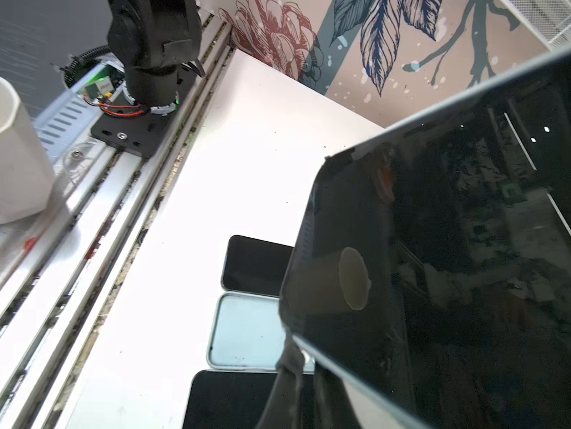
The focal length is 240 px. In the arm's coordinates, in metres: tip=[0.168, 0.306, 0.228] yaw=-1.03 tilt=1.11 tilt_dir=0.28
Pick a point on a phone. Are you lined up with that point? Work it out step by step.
Phone: at (256, 262)
Spot straight below the gripper: (212, 369)
Gap right in the image ~ 0.033 m
Gap up in the image ~ 0.114 m
Image right, in the arm's axes = (cos(yaw), sin(yaw)) = (cos(-1.03), sin(-1.03)) = (0.515, -0.857)
Image up, in the arm's axes = (-sin(yaw), cos(yaw)) = (0.857, 0.515)
Move = gap right * image right + gap up * image up = 0.033 * (0.515, -0.857) + 0.114 * (0.857, 0.515) = (0.115, 0.030) m
Goal = tip + move = (0.168, 0.306) + (0.115, 0.030) = (0.283, 0.336) m
Length of the move = sqrt(0.115**2 + 0.030**2) = 0.119 m
Lined up (within 0.02 m)? 0.119 >= 0.02, so no
